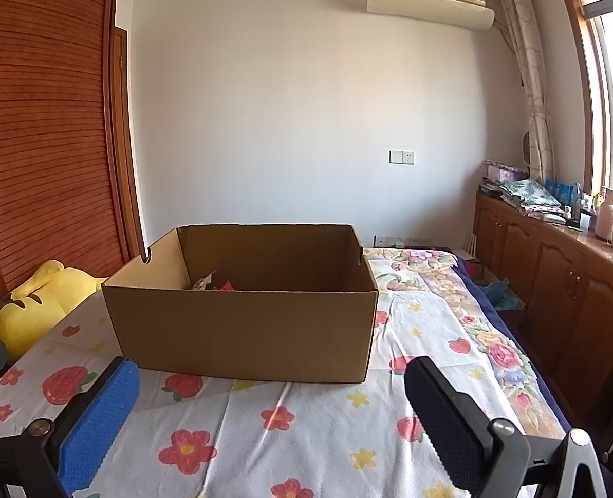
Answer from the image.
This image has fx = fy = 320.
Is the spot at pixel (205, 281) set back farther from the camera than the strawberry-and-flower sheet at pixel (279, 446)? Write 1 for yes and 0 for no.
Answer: 1
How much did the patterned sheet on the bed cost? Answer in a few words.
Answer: Can't tell from the photo
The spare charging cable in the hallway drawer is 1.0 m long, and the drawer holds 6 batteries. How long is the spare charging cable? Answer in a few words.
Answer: 1.0 m
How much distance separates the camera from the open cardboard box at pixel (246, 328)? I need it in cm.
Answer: 28.8
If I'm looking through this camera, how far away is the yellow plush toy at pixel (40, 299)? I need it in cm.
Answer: 55.5
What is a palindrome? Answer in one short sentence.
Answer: A palindrome is a word or phrase that reads the same forwards and backwards.
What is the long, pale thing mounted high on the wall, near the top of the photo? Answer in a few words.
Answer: An air conditioner
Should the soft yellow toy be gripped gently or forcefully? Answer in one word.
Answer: Gently
